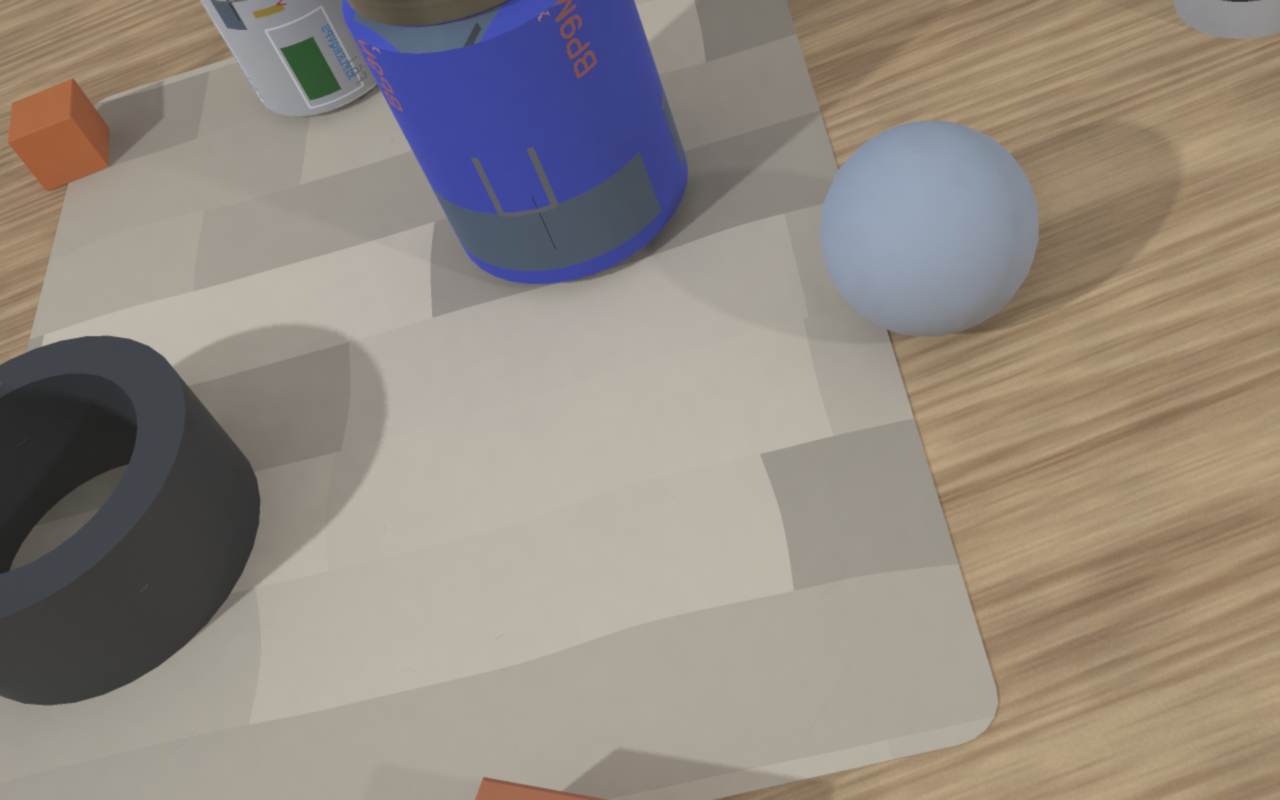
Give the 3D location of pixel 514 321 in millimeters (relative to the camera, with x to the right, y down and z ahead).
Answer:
(-43, -27, 479)

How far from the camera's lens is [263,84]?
577 millimetres

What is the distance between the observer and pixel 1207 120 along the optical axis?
451 mm

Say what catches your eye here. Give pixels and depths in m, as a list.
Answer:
- ball (929, 228): 0.380 m
- cube (59, 135): 0.591 m

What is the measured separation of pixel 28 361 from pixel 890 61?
0.314 metres

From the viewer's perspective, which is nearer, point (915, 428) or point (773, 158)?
point (915, 428)

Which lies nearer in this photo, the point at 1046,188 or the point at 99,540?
the point at 99,540

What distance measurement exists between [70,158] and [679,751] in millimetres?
395

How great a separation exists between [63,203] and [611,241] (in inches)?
10.70

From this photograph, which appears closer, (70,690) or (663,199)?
(70,690)

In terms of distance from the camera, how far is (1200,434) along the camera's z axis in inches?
14.98

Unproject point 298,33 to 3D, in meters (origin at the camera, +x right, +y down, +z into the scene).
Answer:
(-0.134, -0.143, 0.553)

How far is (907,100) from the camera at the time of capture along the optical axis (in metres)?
0.496

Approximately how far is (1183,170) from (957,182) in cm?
10.4

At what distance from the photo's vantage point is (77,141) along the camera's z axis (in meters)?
0.595

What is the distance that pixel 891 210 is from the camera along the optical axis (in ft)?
1.258

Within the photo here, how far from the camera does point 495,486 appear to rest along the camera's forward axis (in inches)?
17.17

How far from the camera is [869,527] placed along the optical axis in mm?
390
